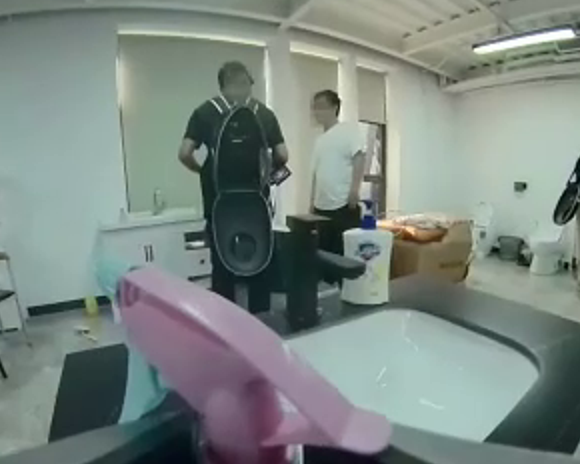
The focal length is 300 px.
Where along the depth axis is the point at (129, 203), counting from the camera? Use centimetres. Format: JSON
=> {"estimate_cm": 247}
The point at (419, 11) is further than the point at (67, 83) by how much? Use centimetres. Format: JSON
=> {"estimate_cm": 84}
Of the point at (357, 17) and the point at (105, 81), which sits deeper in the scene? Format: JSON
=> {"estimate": "point at (357, 17)"}
